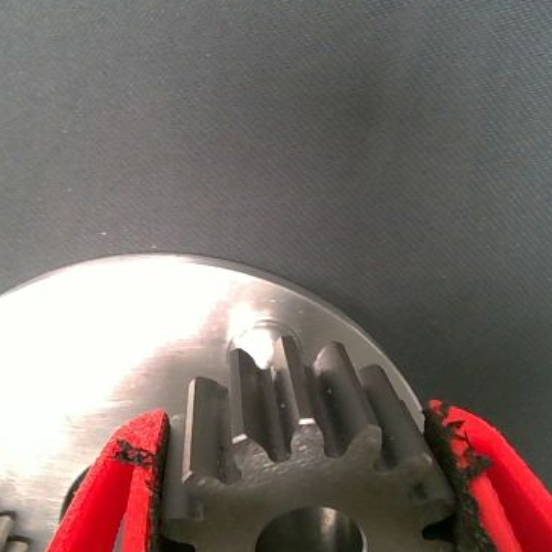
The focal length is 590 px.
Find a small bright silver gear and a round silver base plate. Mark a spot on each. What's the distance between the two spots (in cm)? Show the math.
Small bright silver gear: pixel (307, 487), depth ≈ 7.6 cm
Round silver base plate: pixel (20, 396), depth ≈ 13.3 cm
Difference in the image plane ≈ 6.0 cm
Depth difference = 13.3 - 7.6 = 5.7 cm
Distance = √(difference in the image plane² + depth difference²) = √(6.0² + 5.7²) = 8.3 cm
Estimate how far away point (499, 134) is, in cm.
12.9
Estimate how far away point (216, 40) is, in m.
0.121
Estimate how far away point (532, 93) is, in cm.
12.7
